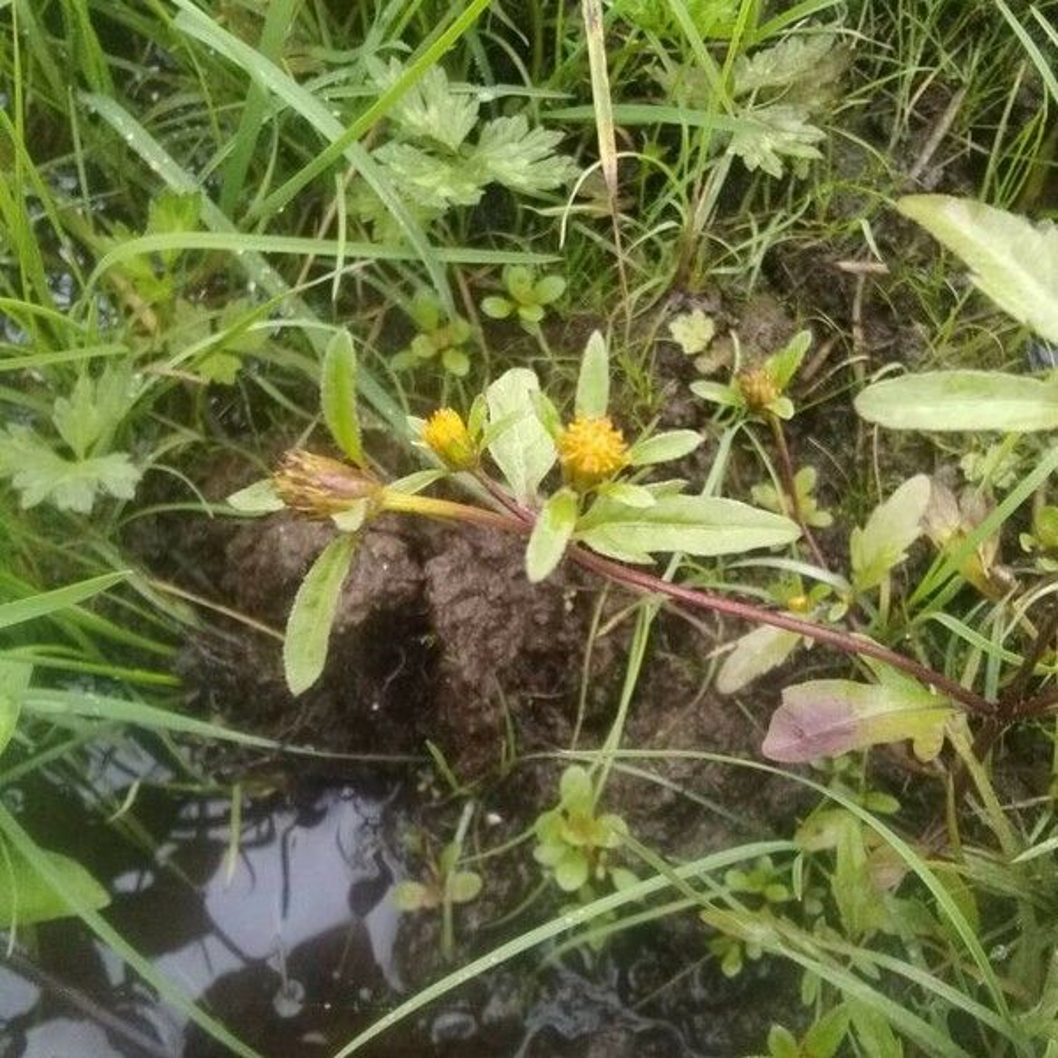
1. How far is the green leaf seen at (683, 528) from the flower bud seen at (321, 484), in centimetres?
6.9cm
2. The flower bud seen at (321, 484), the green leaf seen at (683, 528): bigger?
The green leaf
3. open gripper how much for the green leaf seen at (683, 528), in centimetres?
1.0cm
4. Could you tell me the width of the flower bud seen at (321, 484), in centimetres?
1.1cm
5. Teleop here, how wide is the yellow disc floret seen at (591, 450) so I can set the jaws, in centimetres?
1.3cm
